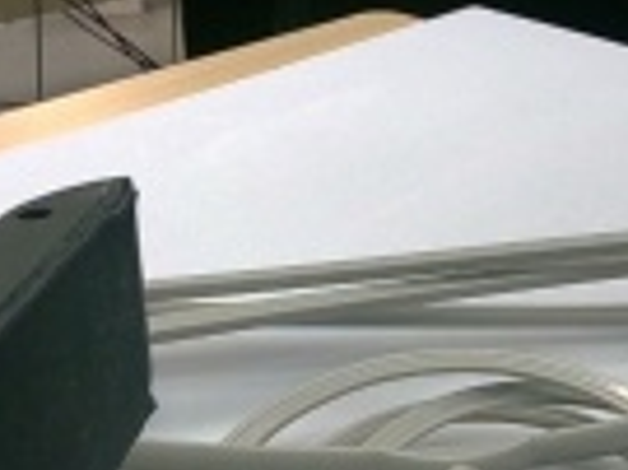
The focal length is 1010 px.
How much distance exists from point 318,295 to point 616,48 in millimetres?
377

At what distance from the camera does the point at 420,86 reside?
591 mm

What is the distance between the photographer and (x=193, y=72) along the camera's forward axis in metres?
0.675

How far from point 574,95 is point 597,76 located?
37 millimetres

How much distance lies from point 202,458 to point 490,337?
0.123 m

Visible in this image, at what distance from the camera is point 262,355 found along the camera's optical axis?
357 mm

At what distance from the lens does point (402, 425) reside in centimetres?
30.5

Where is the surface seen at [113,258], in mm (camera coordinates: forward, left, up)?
(96, 18, -2)

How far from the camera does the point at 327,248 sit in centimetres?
42.1

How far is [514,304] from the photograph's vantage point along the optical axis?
357mm

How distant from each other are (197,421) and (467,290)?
0.337 feet

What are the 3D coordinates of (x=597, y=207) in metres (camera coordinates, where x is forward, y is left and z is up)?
(0.450, -0.130, 0.013)

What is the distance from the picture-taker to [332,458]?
274mm

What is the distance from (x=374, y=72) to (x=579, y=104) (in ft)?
0.414

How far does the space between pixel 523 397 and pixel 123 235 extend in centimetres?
23.7

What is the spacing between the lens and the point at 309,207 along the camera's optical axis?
1.497ft

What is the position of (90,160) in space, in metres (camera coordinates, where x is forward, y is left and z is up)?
(0.504, 0.106, 0.037)

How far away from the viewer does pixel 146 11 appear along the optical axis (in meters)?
2.026
